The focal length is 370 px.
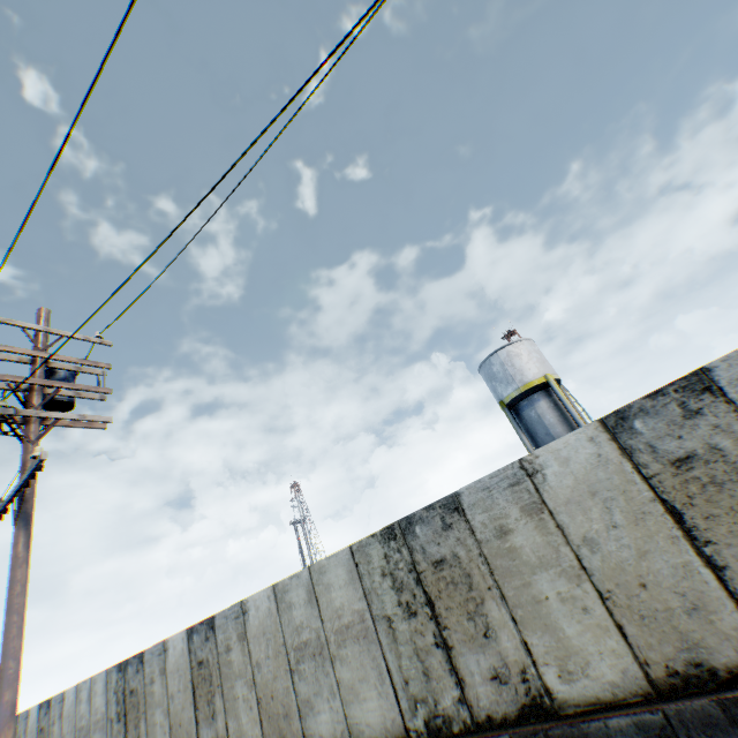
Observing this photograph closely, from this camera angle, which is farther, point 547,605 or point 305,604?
point 305,604

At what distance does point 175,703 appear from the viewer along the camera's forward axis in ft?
30.6

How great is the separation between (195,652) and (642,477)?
10722 mm

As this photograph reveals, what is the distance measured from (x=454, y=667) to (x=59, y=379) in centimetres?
872

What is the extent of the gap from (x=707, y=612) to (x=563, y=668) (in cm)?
183

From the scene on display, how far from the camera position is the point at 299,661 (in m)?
7.29

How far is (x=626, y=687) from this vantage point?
14.3ft

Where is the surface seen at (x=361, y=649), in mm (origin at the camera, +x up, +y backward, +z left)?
(-4970, -6531, 133)

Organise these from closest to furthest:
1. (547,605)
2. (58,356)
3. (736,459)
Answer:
(736,459)
(547,605)
(58,356)

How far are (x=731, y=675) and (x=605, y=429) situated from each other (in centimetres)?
272

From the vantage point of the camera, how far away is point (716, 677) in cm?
396

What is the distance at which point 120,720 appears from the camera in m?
10.7

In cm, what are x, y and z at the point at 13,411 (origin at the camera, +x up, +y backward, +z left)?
(-70, -615, 593)

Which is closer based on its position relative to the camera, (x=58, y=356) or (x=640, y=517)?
(x=640, y=517)

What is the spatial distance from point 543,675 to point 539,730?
0.64 m

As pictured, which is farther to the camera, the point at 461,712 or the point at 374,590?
the point at 374,590

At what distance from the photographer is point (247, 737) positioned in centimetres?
770

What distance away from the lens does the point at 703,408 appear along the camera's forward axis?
4449 millimetres

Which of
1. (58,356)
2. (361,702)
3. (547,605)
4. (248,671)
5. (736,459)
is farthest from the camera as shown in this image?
(248,671)

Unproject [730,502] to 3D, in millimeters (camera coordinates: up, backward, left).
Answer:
(-1500, -4156, -4072)

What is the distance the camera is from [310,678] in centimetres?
705

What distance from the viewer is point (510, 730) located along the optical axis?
494 cm

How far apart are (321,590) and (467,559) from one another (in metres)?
3.26
